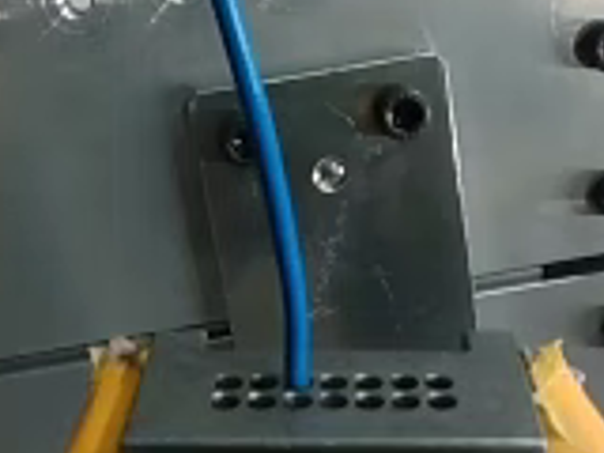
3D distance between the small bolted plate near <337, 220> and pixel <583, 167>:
5 cm
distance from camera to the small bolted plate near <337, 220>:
22 cm
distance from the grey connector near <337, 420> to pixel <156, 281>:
12 cm
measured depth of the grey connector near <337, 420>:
11 cm
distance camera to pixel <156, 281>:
23 cm
